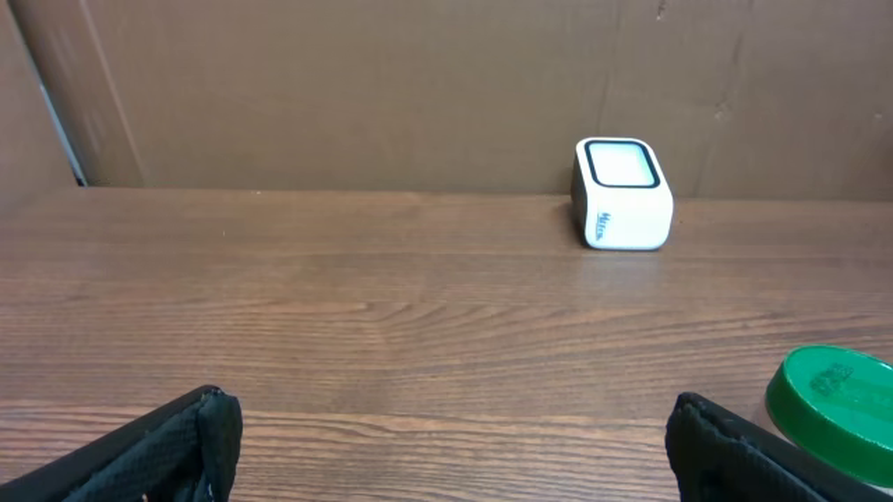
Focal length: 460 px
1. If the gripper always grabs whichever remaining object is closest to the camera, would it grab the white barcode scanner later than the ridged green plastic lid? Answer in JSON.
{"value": "yes"}
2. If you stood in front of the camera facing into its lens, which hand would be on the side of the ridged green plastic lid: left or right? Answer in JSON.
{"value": "left"}
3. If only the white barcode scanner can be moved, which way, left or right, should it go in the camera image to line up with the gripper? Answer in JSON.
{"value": "left"}
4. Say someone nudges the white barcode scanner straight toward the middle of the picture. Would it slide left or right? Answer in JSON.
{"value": "left"}
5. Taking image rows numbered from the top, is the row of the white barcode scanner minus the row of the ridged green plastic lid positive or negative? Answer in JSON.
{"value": "negative"}
